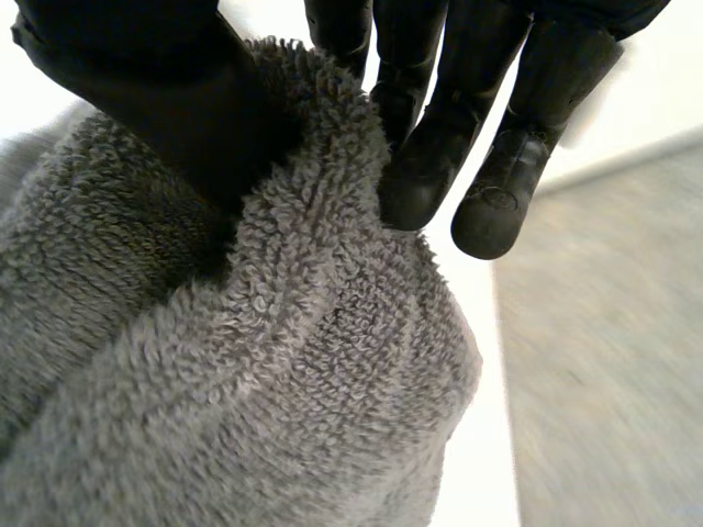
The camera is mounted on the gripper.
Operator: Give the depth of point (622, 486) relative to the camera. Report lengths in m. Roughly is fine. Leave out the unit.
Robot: 0.50
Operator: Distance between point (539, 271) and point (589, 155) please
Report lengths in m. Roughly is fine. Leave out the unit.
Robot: 0.22
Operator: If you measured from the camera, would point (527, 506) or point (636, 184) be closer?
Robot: point (527, 506)
